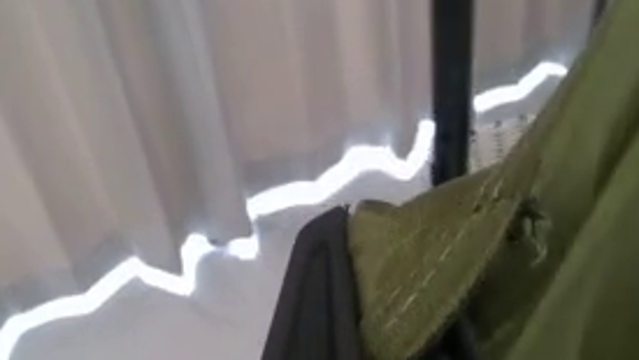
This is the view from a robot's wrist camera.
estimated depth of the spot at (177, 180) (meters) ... 1.43
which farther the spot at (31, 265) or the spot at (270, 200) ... spot at (270, 200)
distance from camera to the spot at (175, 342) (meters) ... 1.36
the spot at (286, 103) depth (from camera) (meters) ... 1.53
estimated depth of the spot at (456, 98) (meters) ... 0.83
